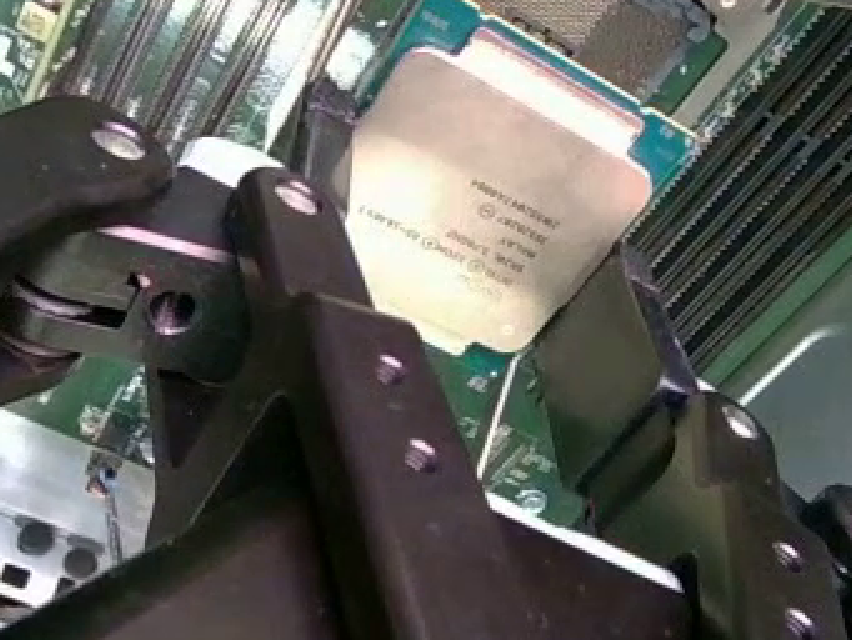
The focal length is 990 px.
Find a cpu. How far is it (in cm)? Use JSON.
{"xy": [490, 198], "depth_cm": 14.6}
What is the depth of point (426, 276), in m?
0.15
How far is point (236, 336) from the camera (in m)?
0.11
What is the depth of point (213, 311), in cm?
10.6
